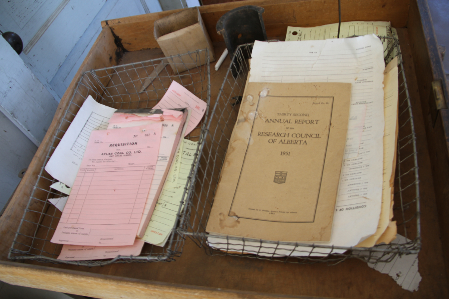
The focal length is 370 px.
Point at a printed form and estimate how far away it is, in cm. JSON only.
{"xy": [362, 118], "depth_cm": 45.0}
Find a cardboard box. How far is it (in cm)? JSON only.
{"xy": [183, 38], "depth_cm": 57.0}
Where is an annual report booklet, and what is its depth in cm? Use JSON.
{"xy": [283, 162], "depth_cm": 44.2}
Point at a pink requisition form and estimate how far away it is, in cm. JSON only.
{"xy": [110, 188], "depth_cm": 49.9}
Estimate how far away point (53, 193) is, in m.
0.521
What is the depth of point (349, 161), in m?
0.427
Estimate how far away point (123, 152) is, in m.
0.527
